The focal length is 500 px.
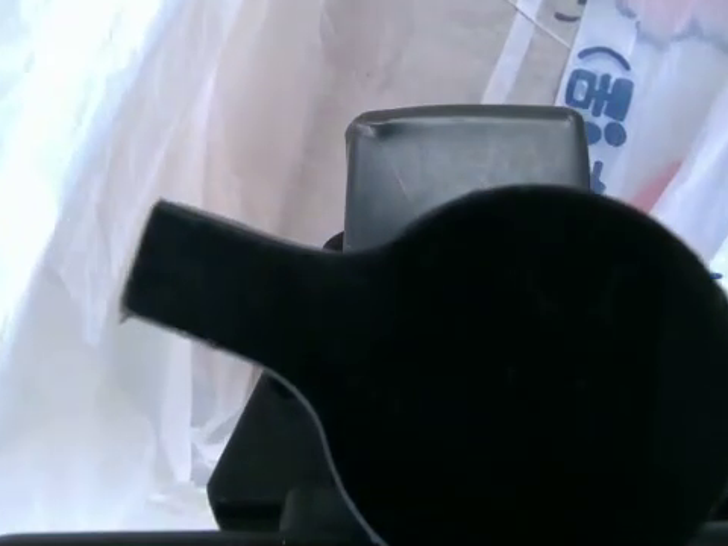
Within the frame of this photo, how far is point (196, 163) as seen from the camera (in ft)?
0.699

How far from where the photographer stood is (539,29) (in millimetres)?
176

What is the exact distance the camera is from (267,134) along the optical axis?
0.645ft

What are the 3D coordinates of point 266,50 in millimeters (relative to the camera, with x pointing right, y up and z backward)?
(-37, 86, -194)

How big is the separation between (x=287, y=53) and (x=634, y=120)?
5.07 inches

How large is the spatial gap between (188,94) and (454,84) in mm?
106

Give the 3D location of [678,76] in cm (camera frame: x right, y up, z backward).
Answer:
(10.6, 6.6, -16.0)

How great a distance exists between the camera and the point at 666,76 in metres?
0.162

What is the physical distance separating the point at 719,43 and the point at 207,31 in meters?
0.184

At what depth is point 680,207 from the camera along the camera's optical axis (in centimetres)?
13.8

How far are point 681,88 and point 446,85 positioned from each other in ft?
0.260

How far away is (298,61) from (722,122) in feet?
0.475

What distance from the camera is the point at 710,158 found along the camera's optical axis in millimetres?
136

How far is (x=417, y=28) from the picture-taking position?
0.184 meters

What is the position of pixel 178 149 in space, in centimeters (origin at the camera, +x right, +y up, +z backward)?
(-7.8, 5.2, -21.4)

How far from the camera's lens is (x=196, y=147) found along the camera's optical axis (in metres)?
0.210

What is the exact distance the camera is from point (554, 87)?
6.83 inches

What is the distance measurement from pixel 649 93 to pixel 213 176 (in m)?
0.169
